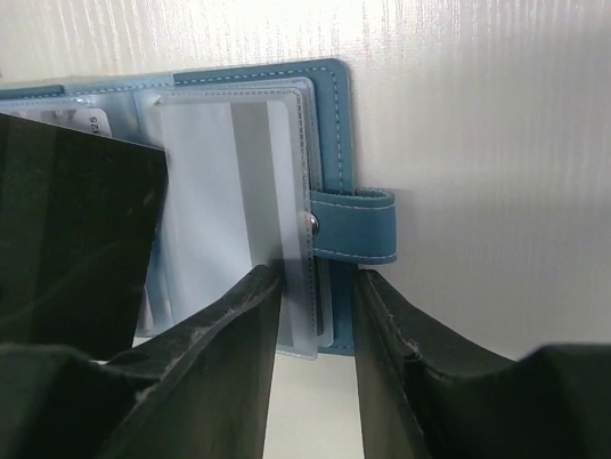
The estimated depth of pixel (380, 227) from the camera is 13 centimetres.
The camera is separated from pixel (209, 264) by 16 centimetres.
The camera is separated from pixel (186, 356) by 7 centimetres.
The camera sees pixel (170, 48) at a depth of 15 centimetres.
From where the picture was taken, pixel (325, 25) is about 13 centimetres away.
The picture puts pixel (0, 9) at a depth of 16 centimetres.
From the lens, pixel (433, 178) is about 14 centimetres away.
